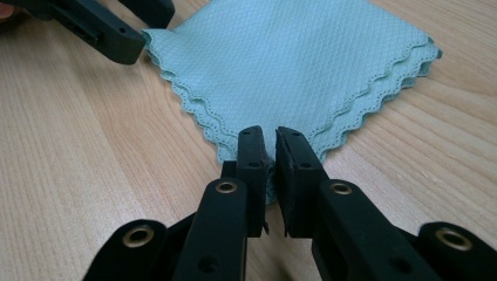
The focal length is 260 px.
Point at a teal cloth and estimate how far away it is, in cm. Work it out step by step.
Pixel: (295, 64)
Opposite edges: (171, 81), (414, 78)
Size in pixels = √((414 − 171)² + (81 − 78)²) = 243 px
Real size ≈ 13.0 cm
Distance from the camera = focal length × real size / size in pixels = 260 × 13.0 / 243 = 13.9 cm
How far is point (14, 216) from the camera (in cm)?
11.1
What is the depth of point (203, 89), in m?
0.140
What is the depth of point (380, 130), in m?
0.121
